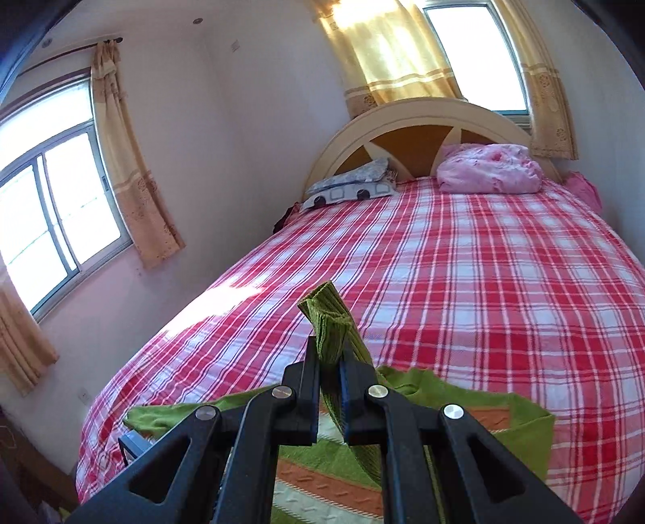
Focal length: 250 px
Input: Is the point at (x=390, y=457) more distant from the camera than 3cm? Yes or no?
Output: Yes
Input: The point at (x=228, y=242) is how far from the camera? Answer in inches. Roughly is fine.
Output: 72in
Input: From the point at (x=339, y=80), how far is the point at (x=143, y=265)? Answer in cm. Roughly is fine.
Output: 180cm
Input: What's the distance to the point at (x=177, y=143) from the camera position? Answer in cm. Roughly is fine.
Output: 139cm
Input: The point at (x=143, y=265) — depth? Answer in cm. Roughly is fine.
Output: 130cm
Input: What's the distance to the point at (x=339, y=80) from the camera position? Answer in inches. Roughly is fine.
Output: 51in
